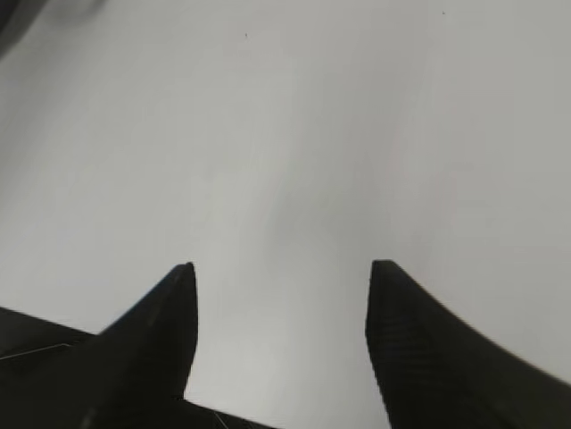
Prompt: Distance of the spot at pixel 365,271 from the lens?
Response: 336 mm

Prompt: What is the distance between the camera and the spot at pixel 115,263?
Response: 335 mm

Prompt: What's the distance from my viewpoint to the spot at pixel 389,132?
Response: 368 mm

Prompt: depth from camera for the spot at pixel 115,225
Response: 343 mm

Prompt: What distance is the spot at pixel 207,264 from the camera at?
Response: 337 mm

